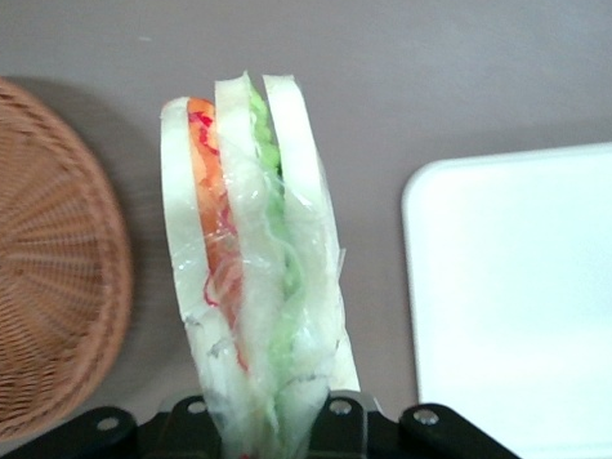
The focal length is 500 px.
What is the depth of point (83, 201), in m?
0.394
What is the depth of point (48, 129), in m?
0.346
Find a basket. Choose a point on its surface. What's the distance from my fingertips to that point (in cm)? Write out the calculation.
Where the fingertips would meet: at (276, 366), depth: about 16.3 cm
Basket: at (17, 270), depth: about 40.6 cm
Forward = object depth - fingertip depth = 40.6 - 16.3 = 24.3 cm
Right of the fingertips: about -23.0 cm
Down from the fingertips: about 0.0 cm
Distance = sqrt(forward^2 + right^2 + down^2) = sqrt(24.3^2 + (-23.0)^2 + 0.0^2) = 33.5 cm
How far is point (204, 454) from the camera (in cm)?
9.8
